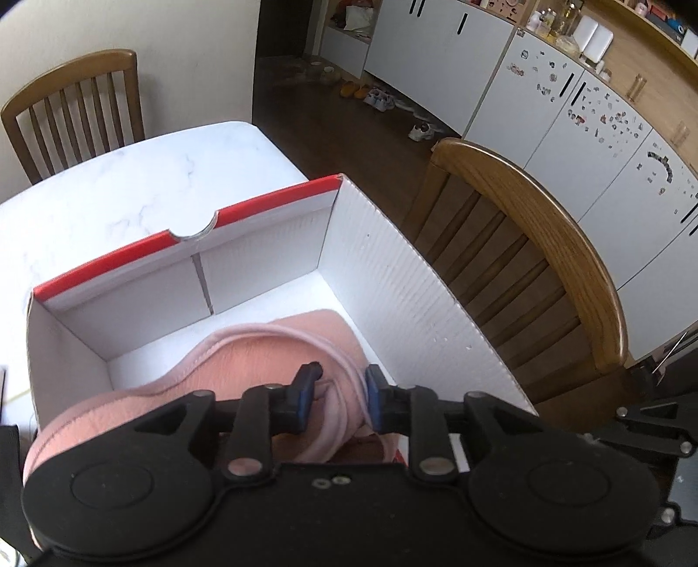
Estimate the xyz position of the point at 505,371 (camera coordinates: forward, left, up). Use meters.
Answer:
(0.148, -0.082, -0.037)

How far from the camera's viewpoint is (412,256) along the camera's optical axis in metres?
0.178

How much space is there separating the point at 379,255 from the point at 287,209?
2.54 inches

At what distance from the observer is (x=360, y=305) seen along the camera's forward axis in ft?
0.809

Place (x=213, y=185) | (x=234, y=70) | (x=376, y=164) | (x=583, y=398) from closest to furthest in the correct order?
(x=213, y=185) < (x=234, y=70) < (x=583, y=398) < (x=376, y=164)

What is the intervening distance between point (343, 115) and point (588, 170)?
1470 mm

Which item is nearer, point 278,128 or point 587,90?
point 587,90

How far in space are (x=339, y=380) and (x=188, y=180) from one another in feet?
0.961

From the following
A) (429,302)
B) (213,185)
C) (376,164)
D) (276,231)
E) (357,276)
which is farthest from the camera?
(376,164)

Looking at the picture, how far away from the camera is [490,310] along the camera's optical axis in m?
0.576

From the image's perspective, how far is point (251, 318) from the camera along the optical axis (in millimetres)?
248

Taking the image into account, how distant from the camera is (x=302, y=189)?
19.0 cm

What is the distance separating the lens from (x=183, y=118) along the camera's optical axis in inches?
35.98

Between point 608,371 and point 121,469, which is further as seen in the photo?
point 608,371

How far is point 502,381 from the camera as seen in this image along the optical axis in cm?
15.1

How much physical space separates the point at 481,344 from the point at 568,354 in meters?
1.448

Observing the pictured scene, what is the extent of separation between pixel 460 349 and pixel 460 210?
0.428 meters

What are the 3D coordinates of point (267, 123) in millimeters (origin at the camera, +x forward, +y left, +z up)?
(1637, 440, 1000)

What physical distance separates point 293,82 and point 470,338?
2486 mm

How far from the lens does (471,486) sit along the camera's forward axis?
52mm

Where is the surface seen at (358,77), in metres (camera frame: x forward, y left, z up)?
(2.035, -0.107, 1.657)

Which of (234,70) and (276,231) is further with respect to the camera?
(234,70)

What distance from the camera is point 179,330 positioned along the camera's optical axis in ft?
0.748
